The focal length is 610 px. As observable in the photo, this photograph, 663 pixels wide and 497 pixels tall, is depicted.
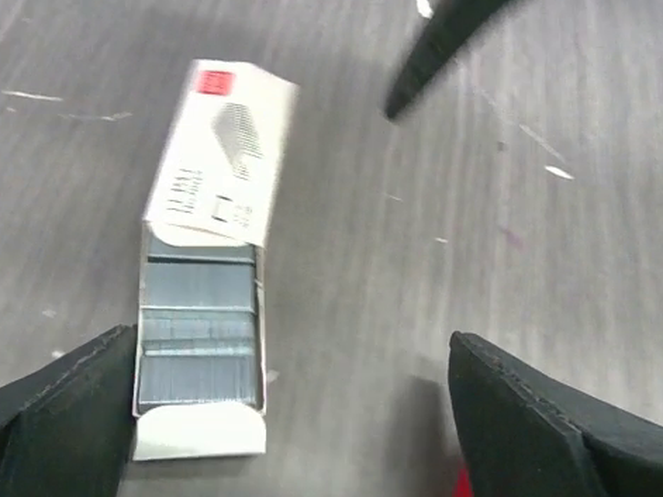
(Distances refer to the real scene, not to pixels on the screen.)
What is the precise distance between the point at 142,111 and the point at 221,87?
32 millimetres

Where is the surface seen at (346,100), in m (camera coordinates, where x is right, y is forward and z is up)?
(0.005, 0.207, 0.050)

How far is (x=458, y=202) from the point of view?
19.4 centimetres

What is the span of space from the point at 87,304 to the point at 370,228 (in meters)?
0.082

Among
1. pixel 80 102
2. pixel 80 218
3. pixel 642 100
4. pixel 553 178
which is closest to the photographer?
pixel 80 218

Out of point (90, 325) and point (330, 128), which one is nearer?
point (90, 325)

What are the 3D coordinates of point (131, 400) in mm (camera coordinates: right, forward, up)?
(-46, 135, -35)

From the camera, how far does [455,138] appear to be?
20.8 cm

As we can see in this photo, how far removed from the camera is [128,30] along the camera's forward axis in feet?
0.672

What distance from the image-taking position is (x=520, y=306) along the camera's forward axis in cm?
17.8

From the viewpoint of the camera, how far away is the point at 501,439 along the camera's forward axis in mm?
111

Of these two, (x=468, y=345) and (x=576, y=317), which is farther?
(x=576, y=317)

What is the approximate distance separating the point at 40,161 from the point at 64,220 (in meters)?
0.022

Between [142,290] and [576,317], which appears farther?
[576,317]

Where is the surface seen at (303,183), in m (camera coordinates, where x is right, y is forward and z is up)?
(-0.009, 0.186, 0.020)

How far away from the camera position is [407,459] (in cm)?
14.9

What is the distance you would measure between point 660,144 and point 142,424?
20.1cm

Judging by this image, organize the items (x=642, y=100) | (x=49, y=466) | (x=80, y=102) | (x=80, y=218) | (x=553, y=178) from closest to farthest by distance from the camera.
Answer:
1. (x=49, y=466)
2. (x=80, y=218)
3. (x=80, y=102)
4. (x=553, y=178)
5. (x=642, y=100)

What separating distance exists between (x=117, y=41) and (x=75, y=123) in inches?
1.47

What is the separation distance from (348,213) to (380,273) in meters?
0.022

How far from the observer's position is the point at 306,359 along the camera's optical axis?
15.7 cm

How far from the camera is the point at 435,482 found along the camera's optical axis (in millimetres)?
148

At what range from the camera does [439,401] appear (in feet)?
0.519
